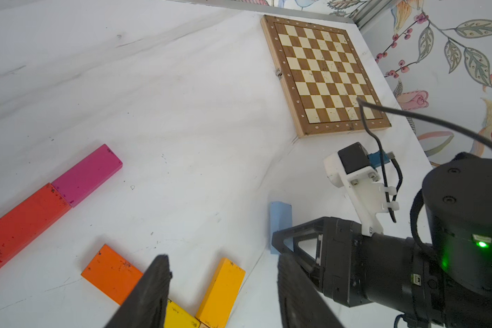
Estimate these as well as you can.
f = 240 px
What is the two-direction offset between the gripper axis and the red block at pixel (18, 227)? Left by 178 mm, down by 70 mm.
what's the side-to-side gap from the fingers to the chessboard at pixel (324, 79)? Right by 194 mm.
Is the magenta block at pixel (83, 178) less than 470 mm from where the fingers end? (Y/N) Y.
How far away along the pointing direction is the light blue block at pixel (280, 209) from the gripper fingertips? Around 174 mm.
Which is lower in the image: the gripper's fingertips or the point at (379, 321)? The point at (379, 321).
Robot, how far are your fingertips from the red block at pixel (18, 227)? Around 210 mm.
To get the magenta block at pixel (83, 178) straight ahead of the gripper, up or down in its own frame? Down.
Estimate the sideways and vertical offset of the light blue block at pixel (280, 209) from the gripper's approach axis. Right by 73 mm, down by 132 mm.
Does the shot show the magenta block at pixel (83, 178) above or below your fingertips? Above.
